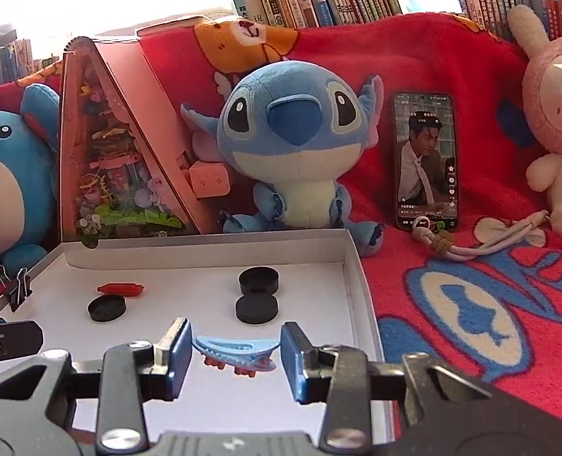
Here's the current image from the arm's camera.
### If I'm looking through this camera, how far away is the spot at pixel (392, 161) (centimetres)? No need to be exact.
Somewhere near 43 centimetres.

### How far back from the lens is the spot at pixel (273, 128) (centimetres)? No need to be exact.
Close to 33 centimetres.

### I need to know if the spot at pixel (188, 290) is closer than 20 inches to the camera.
Yep.

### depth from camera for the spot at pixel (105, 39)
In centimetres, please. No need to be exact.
Roughly 32 centimetres.

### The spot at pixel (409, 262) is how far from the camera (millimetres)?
Maybe 351 millimetres.

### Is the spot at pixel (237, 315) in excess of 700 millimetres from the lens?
Nope.

